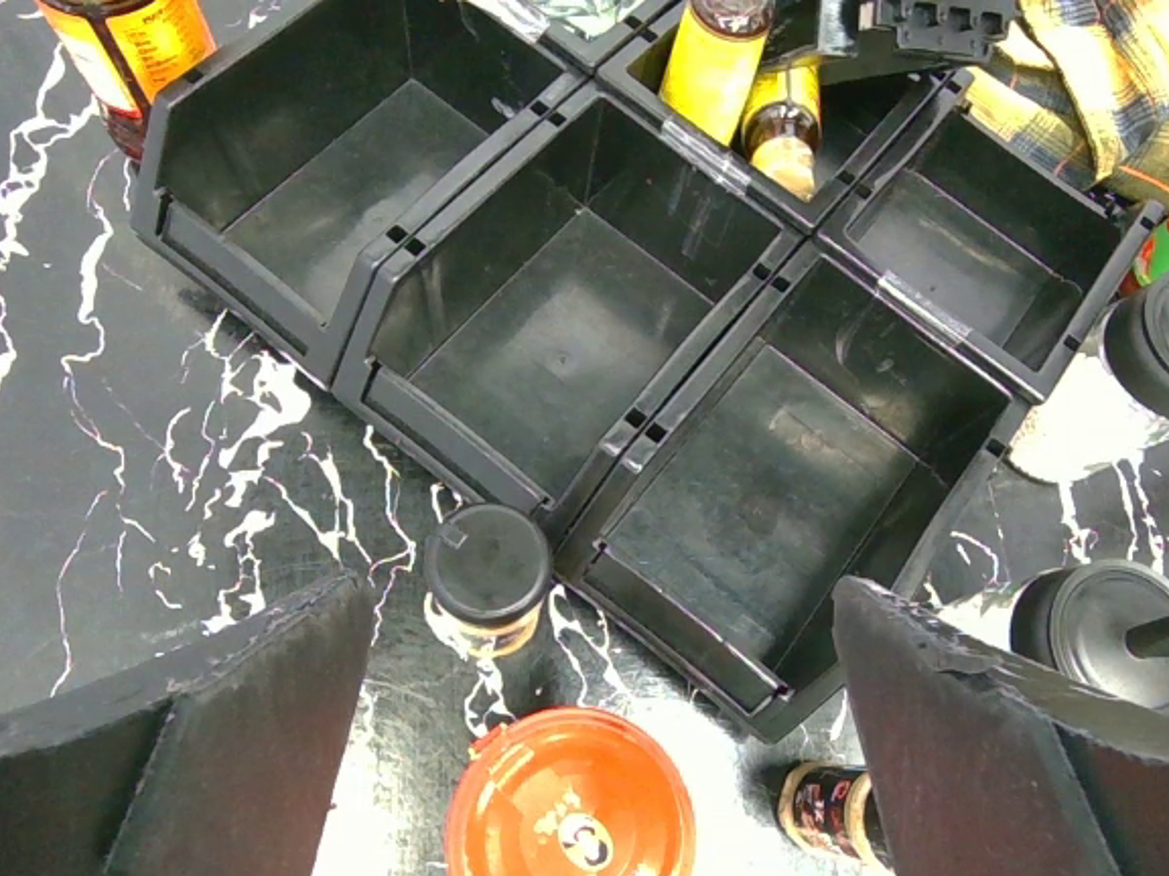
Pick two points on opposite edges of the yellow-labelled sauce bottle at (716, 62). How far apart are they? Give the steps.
Physical span ≈ 3.9 cm
Endpoints: (672, 48), (753, 74)
Span in pixels = sqrt((753 - 672)^2 + (74 - 48)^2) = 85 px
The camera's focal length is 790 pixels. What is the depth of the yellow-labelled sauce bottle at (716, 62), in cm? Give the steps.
Depth = focal length * physical span / span in pixels = 790 * 3.9 / 85 = 36.2 cm
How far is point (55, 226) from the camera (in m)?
0.379
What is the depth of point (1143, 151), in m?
0.456
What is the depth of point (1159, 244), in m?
0.425
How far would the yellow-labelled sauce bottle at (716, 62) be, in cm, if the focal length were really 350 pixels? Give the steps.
Depth = focal length * physical span / span in pixels = 350 * 3.9 / 85 = 16.1 cm
